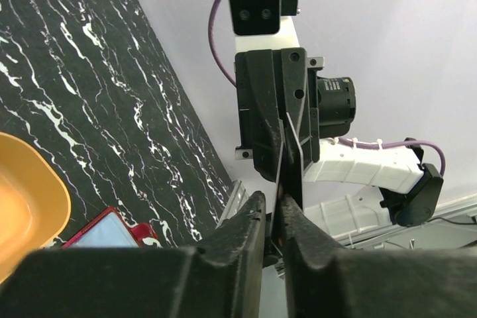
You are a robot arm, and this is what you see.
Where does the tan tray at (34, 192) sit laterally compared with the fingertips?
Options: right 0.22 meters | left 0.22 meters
left 0.22 meters
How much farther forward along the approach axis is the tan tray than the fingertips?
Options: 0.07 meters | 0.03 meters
0.07 meters
